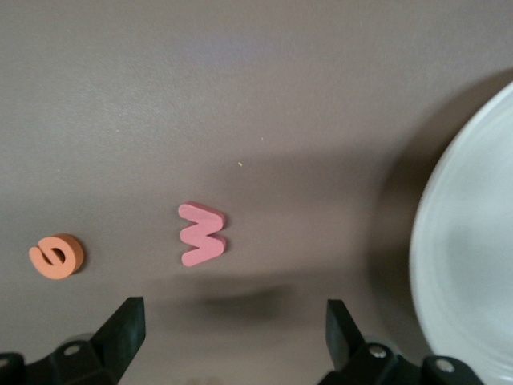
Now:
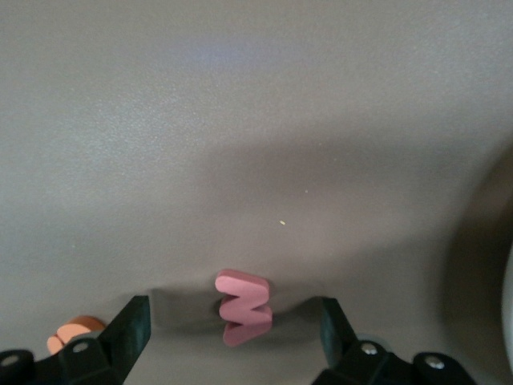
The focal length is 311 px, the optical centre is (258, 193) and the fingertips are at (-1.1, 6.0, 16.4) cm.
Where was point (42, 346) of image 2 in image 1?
[24, 257]
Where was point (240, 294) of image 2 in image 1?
[198, 221]
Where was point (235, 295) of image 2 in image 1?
[194, 221]
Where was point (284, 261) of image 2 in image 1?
[239, 197]
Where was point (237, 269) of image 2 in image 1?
[198, 202]
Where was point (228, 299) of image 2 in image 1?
[188, 224]
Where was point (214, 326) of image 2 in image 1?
[174, 247]
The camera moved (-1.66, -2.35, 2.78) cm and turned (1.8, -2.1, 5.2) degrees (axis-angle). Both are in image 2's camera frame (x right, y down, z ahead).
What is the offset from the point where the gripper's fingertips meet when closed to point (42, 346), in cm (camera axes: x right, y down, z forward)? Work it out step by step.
Match in image 1: (24, 257)
Lens distortion: small
Without the rotation = (24, 257) rotated by (-1.8, 2.1, -5.2) degrees = (47, 286)
Disparity in y = 286 − 346 = -60 px
Pixels from centre = 286 − 193 = 93 px
Depth = (focal length × move down − pixels from centre × move ahead) ÷ disparity = (311 × (-2.35) − 93 × 2.78) ÷ (-60) = (-730.85 − 258.54) ÷ (-60) = -989.39 ÷ (-60) = 16.5 cm
Right of the camera ≈ -11.6 cm
Down from the camera ≈ 8.2 cm
Offset = (right, down, depth) − fingertips = (-11.6, 8.2, 16.5) − (-1.1, 6.0, 16.4) = (-10.5, 2.2, 0.1) cm
If I closed now, would that point be between the fingertips? no
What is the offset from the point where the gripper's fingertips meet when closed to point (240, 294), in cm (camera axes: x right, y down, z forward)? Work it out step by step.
Match in image 1: (198, 221)
Lens distortion: small
Without the rotation = (198, 221) rotated by (-1.8, 2.1, -5.2) degrees = (213, 235)
Disparity in y = 235 − 294 = -59 px
Pixels from centre = 235 − 193 = 42 px
Depth = (focal length × move down − pixels from centre × move ahead) ÷ disparity = (311 × (-2.35) − 42 × 2.78) ÷ (-59) = (-730.85 − 116.76) ÷ (-59) = -847.61 ÷ (-59) = 14.4 cm
Right of the camera = (x − centre x) × depth ÷ focal length = (240 − 258) × 14.4 ÷ 311 = -0.8 cm
Down from the camera = (y − centre y) × depth ÷ focal length = (294 − 193) × 14.4 ÷ 311 = 4.7 cm
Offset = (right, down, depth) − fingertips = (-0.8, 4.7, 14.4) − (-1.1, 6.0, 16.4) = (0.3, -1.3, -2.0) cm
If I closed now, would that point be between the fingertips? maybe
